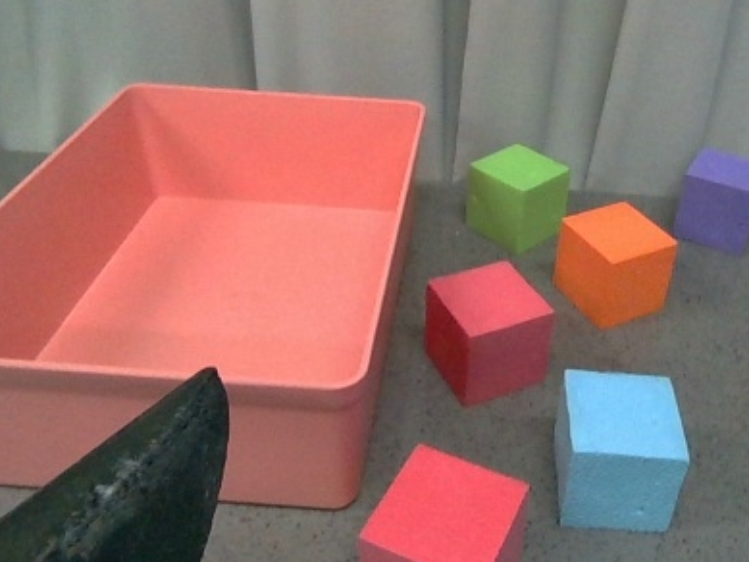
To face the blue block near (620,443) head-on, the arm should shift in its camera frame down.
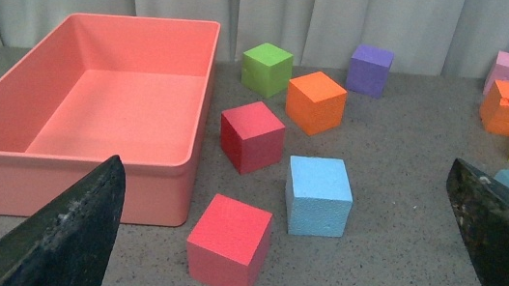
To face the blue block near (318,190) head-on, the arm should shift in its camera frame down.
